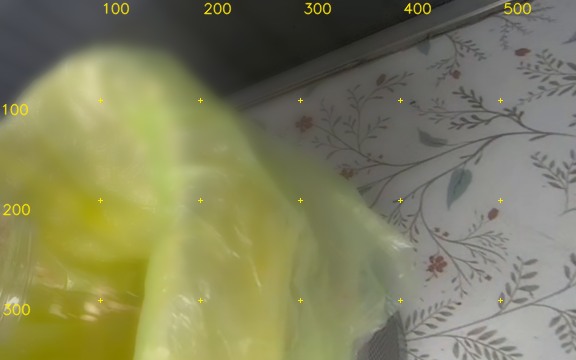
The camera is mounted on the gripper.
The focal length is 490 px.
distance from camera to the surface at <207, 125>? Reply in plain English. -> 21.5cm.
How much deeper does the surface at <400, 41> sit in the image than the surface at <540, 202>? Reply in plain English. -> Around 10.0cm deeper.
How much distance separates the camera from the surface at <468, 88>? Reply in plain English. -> About 48.4cm.
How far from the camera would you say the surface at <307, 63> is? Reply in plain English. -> Looks like 58.6cm.
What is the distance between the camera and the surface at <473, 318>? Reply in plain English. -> Roughly 42.2cm.
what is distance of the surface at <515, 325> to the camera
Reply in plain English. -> Its depth is about 40.9cm.
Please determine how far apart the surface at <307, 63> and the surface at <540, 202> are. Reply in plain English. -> Best guess: 25.4cm.
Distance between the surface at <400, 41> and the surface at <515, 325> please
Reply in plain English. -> Estimated: 25.1cm.
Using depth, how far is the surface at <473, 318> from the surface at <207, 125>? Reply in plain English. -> Around 28.3cm.
